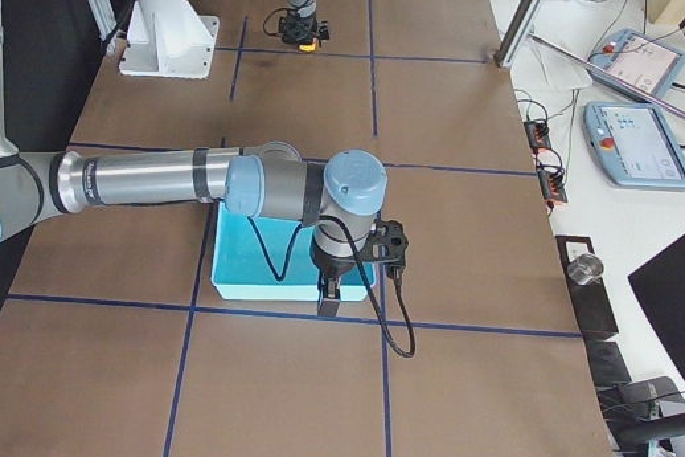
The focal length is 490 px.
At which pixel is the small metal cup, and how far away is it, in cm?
(585, 268), 108.6 cm
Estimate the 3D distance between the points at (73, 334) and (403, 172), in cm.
83.0
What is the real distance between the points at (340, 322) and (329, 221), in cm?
47.8
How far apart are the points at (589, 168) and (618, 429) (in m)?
0.670
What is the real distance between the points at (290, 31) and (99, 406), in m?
0.970
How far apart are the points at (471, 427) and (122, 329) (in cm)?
69.9
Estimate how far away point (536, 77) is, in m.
1.564
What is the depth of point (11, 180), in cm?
61.2
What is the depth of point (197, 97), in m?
1.370
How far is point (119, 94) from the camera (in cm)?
137.5
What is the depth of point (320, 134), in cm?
129.6
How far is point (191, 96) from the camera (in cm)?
137.3
